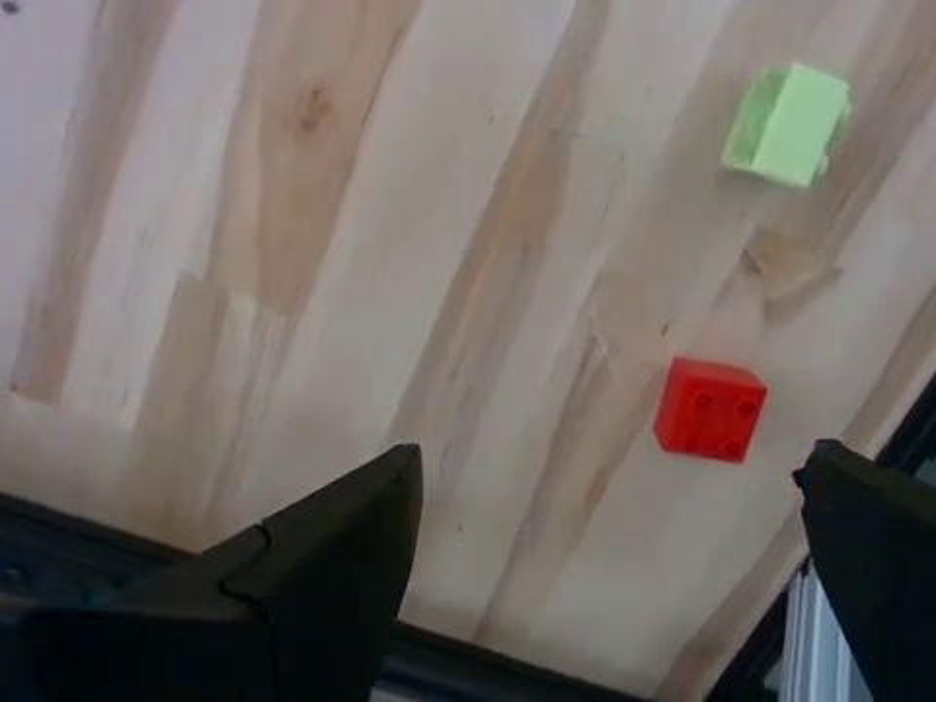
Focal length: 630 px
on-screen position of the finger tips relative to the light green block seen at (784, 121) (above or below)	Below
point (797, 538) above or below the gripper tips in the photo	Below
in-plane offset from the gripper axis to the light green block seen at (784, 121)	Right 5.8 centimetres, up 5.8 centimetres
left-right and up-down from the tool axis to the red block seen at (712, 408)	Right 4.7 centimetres, down 3.8 centimetres
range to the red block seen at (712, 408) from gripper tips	12.4 centimetres
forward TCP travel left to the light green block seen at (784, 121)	10.1 centimetres
